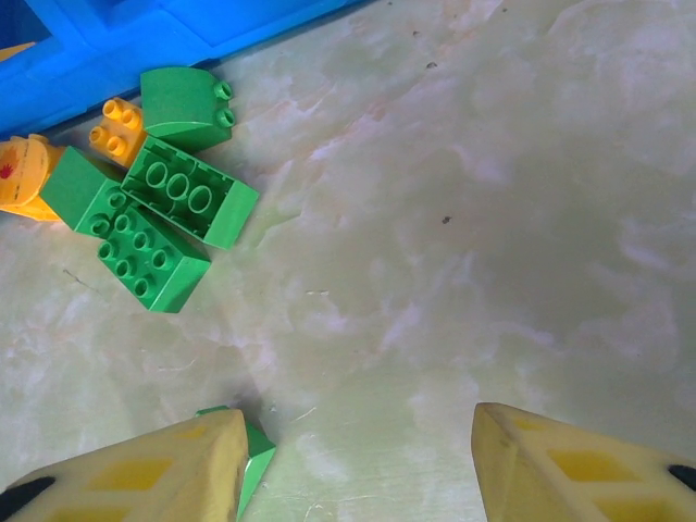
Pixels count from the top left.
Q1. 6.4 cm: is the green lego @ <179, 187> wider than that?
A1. No.

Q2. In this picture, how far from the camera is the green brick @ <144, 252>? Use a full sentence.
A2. The camera is separated from the green brick @ <144, 252> by 20.2 cm.

